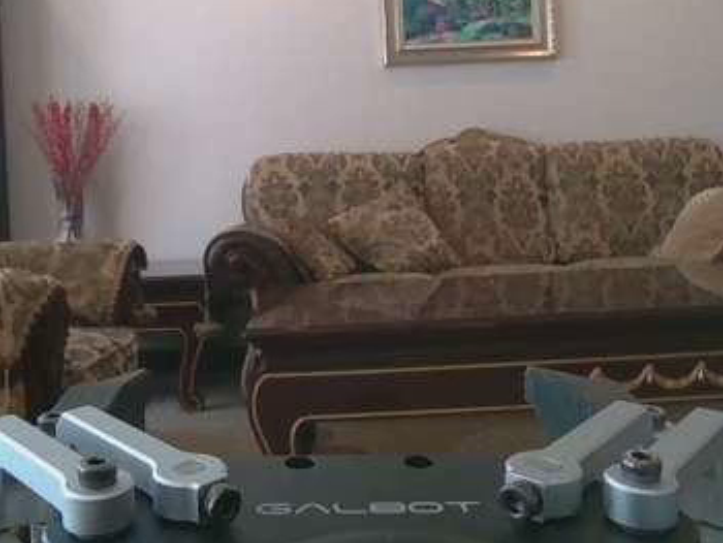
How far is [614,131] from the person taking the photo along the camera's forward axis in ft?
12.44

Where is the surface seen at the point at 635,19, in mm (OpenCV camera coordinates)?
(1258, -1162, 3754)

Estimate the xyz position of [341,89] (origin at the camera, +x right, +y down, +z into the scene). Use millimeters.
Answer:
(-89, -835, 3697)

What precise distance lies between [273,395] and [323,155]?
1.92 metres

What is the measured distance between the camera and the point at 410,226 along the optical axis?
3262 millimetres

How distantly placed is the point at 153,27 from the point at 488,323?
257.5 cm

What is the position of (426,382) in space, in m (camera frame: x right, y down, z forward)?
(0.133, 0.228, 1.730)

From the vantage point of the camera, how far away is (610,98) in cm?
377.8

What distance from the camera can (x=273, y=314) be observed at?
1846 mm

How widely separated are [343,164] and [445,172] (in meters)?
0.43

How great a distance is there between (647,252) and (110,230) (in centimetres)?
226.2

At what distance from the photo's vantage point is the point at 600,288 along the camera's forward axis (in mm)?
2082

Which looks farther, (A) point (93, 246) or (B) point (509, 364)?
(A) point (93, 246)

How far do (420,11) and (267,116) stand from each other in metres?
0.85

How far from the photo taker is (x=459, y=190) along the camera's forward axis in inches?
136.73

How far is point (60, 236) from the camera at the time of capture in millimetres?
3330

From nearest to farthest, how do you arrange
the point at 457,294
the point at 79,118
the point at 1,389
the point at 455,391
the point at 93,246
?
the point at 1,389, the point at 455,391, the point at 457,294, the point at 93,246, the point at 79,118

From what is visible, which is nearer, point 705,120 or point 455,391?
point 455,391

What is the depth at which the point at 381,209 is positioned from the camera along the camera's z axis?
3296mm

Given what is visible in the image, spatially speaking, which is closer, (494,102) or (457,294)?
(457,294)

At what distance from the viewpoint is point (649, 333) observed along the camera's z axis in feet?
5.72

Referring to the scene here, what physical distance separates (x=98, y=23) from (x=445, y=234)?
72.72 inches

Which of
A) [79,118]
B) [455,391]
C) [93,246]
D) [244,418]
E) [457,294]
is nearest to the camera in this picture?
[455,391]
